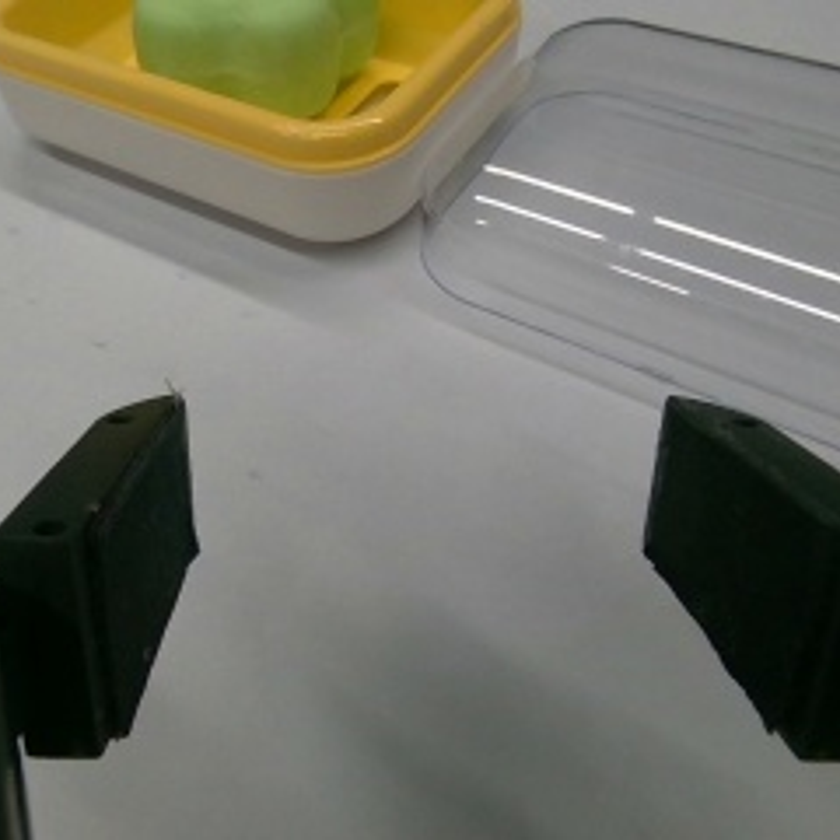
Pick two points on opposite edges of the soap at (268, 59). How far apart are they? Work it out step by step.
True size ≈ 6.1 cm
Edges: (138, 59), (369, 59)
Apparent size = 369 - 138 = 231 px
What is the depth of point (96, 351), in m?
0.177
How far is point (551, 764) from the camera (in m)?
0.119
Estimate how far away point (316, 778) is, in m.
0.120
